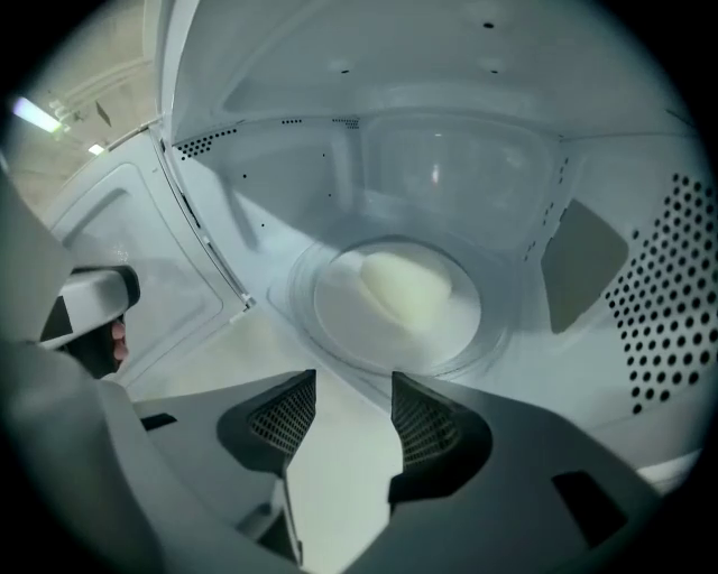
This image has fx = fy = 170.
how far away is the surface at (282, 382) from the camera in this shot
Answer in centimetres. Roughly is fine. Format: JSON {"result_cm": 8}
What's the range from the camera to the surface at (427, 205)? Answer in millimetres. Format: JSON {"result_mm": 240}
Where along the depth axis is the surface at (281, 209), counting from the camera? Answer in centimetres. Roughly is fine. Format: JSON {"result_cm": 20}
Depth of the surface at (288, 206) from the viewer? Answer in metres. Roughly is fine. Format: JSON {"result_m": 0.21}
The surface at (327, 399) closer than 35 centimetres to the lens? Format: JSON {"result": true}
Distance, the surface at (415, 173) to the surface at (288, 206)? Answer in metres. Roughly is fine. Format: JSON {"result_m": 0.19}
